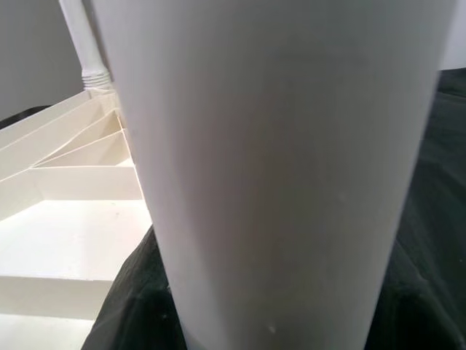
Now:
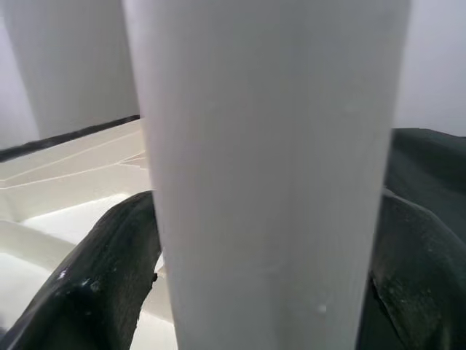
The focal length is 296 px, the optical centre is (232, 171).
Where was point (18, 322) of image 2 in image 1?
on the gripper
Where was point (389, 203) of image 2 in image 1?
on the gripper
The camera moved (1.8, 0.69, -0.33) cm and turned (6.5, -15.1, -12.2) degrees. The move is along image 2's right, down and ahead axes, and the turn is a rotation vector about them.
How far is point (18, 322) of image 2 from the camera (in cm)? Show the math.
In image 1: it moves with the camera, so can't triangulate
Depth: about 5.3 cm
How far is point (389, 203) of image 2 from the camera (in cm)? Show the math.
In image 1: it moves with the camera, so can't triangulate
Depth: about 7.3 cm
